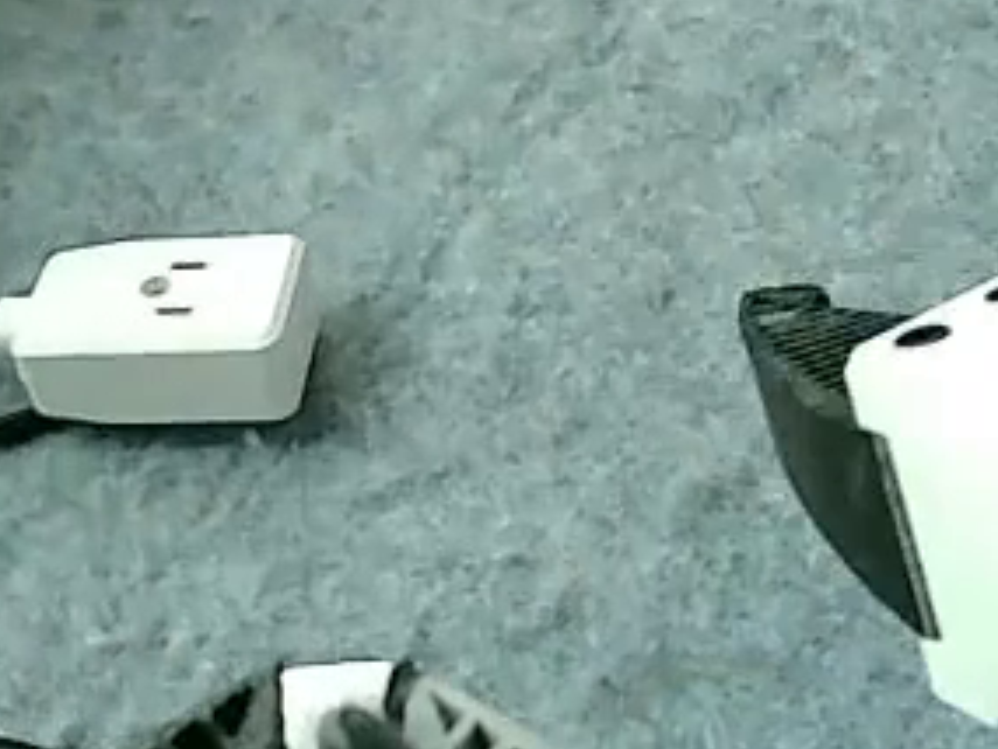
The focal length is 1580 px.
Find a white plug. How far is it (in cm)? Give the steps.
Position in the image: (159, 327)
Edge pixels: (151, 238), (156, 420)
Span in the image = sqrt((156 - 151)**2 + (420 - 238)**2) = 182 px
Physical span ~ 3.4 cm
Depth = focal length * physical span / span in the image = 1580 * 3.4 / 182 = 29.5 cm
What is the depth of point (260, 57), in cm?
33.1
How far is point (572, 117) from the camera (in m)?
0.310
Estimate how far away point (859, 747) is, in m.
0.241
